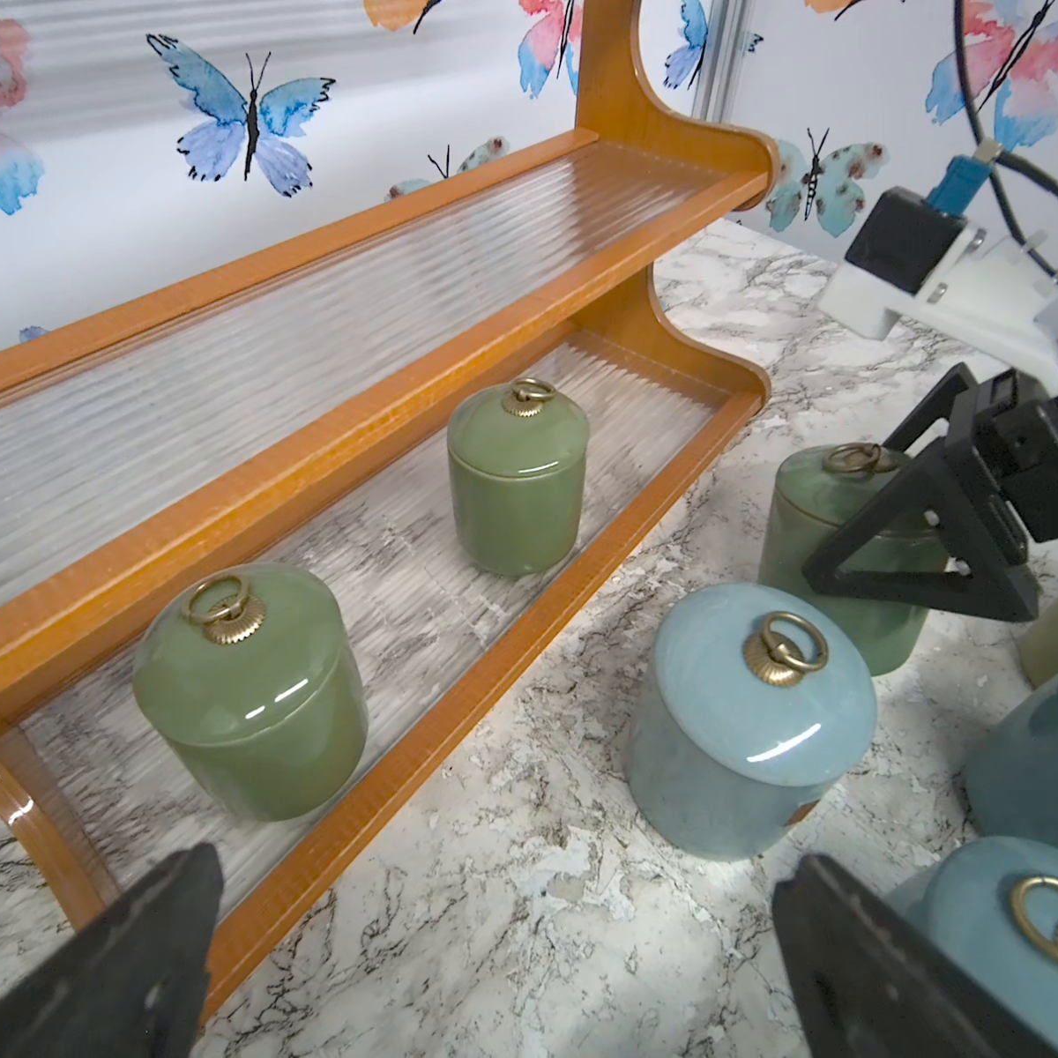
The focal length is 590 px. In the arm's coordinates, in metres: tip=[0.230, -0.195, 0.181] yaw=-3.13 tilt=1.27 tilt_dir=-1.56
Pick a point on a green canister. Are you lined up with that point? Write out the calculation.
Green canister: pixel (249, 692)
Going straight down, the gripper lands at: (487, 1048)
Error right in the picture ≈ -0.081 m
Error up in the picture ≈ 0.077 m
Picture right, in the arm's axes = (cos(yaw), sin(yaw)) = (cos(-3.13), sin(-3.13)) = (-1.000, -0.012)
Picture up, in the arm's axes = (-sin(yaw), cos(yaw)) = (0.012, -1.000)
Move = error right × picture right + error up × picture up = -0.081 × (-1.000, -0.012) + 0.077 × (0.012, -1.000) = (0.082, -0.076) m
New position = tip + move = (0.230, -0.195) + (0.082, -0.076) = (0.312, -0.271) m
Distance to move = √(0.082² + (-0.076)²) = 0.112 m
Lined up (within 0.02 m)? 0.112 ≥ 0.02, so no
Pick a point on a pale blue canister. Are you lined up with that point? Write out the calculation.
Pale blue canister: pixel (1049, 935)
Going straight down, the gripper lands at: (487, 1048)
Error right in the picture ≈ 0.155 m
Error up in the picture ≈ 0.012 m
Picture right, in the arm's axes = (cos(yaw), sin(yaw)) = (cos(-3.13), sin(-3.13)) = (-1.000, -0.012)
Picture up, in the arm's axes = (-sin(yaw), cos(yaw)) = (0.012, -1.000)
Move = error right × picture right + error up × picture up = 0.155 × (-1.000, -0.012) + 0.012 × (0.012, -1.000) = (-0.155, -0.014) m
New position = tip + move = (0.230, -0.195) + (-0.155, -0.014) = (0.075, -0.209) m
Distance to move = √((-0.155)² + (-0.014)²) = 0.156 m
Lined up (within 0.02 m)? 0.156 ≥ 0.02, so no
